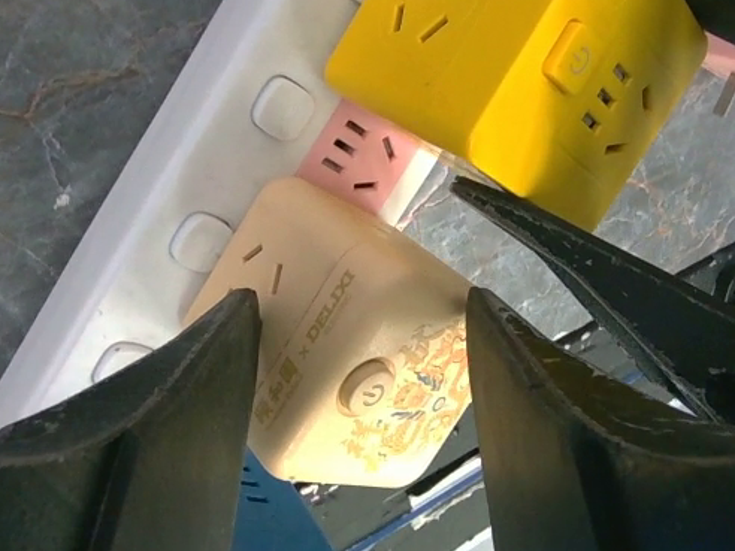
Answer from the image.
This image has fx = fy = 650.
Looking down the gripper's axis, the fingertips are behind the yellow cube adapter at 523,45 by 1.0 in.
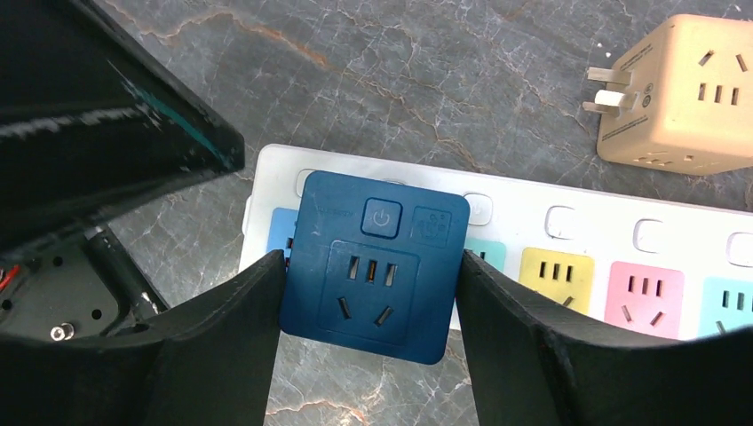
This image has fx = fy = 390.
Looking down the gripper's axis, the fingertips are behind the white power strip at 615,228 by 1.1 in.
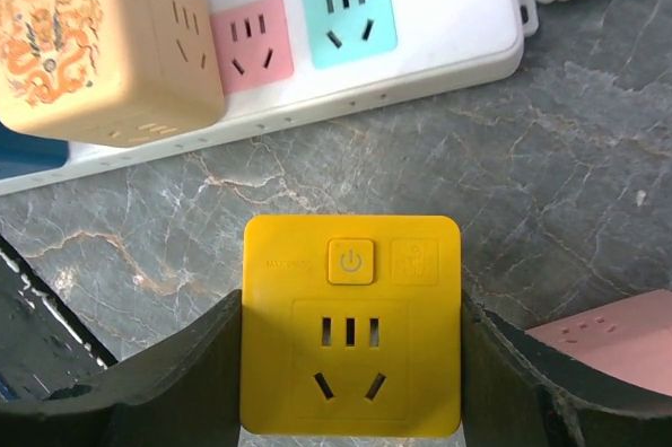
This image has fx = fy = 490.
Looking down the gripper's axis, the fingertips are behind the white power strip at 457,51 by 3.2 in.
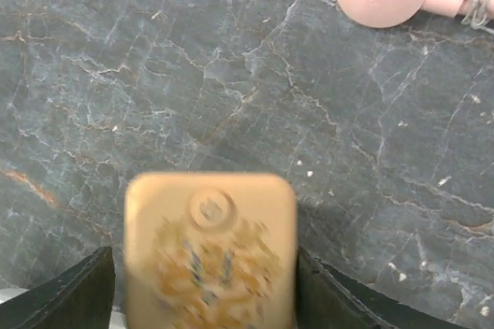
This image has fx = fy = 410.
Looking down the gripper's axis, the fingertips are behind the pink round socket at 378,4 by 3.7 in.
